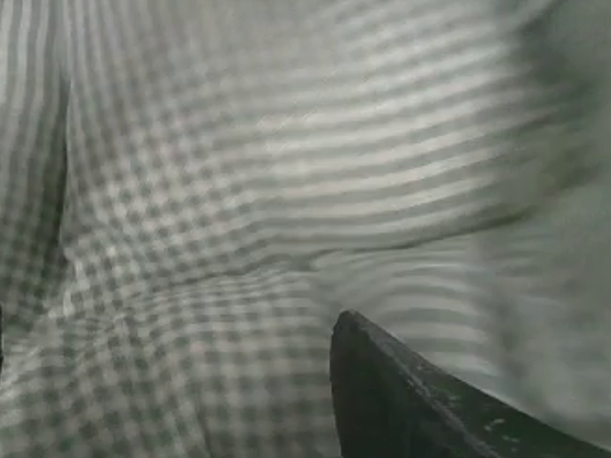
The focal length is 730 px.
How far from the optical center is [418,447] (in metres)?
0.094

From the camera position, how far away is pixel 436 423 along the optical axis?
9.1 centimetres

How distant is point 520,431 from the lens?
0.090m

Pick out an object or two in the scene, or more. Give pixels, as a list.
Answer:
- grey-green checked cushion (217, 215)

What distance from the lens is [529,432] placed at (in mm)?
90

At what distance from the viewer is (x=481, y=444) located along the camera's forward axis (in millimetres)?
84

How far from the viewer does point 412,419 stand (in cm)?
9.6
